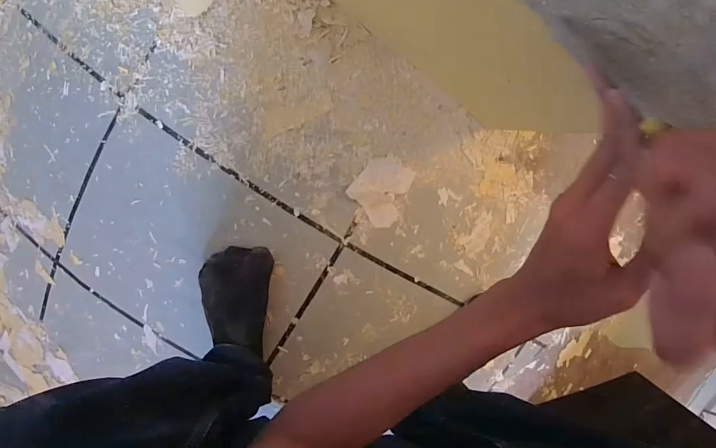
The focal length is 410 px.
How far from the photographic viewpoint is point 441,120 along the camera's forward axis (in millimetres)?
531

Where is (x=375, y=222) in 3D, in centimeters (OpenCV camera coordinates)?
(2.3, -0.2, 55.7)

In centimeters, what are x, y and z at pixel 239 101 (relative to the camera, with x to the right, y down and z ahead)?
(-15.4, -15.0, 49.3)

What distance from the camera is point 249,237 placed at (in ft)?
1.774

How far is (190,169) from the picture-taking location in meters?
0.504

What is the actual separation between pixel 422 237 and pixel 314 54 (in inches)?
11.28

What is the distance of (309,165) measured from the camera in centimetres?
52.8

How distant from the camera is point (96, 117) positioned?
0.471 metres

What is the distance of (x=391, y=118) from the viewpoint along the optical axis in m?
0.527

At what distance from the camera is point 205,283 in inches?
20.99

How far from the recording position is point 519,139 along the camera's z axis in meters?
0.555

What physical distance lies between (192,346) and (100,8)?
0.491m

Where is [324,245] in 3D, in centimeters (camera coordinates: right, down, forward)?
(-4.5, 2.9, 55.5)

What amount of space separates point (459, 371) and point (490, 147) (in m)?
0.363

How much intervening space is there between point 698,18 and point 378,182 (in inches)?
17.42

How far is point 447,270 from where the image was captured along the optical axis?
588mm
